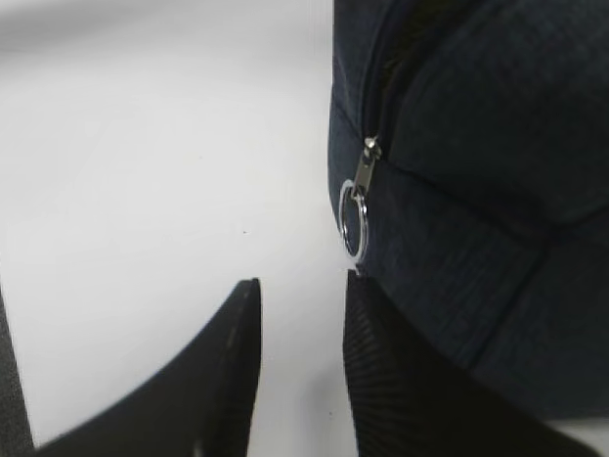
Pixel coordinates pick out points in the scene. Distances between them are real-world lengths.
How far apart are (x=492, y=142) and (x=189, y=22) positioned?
0.34 m

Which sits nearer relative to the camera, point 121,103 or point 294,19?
point 121,103

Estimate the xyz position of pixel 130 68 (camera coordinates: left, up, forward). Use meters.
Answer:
(0.123, 0.114, 0.339)

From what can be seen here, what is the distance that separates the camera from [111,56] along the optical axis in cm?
35.0

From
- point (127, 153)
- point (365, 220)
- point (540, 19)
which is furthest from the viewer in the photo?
point (127, 153)

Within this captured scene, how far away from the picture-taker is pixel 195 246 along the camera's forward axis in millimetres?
239

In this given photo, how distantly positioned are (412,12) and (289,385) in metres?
0.15

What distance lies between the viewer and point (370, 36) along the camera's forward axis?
0.12 meters

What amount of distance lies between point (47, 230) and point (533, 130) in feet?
0.77

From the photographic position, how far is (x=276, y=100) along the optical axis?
0.31 metres

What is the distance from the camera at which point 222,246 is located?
0.783ft

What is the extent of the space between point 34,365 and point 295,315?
11.0cm

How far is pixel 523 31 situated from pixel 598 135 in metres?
0.02

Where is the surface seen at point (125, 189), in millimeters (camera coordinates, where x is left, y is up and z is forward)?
(98, 22, 265)

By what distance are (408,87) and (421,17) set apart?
0.02 m

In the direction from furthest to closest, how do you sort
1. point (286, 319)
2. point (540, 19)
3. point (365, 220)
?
point (286, 319) > point (365, 220) > point (540, 19)

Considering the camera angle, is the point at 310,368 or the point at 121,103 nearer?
the point at 310,368

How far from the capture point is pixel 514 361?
0.464 ft

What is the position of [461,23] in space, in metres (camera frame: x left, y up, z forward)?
(-0.031, 0.040, 0.092)

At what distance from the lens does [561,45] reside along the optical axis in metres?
0.08

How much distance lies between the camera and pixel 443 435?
6.1cm

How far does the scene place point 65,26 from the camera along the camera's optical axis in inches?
14.96

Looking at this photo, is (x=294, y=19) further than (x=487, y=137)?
Yes
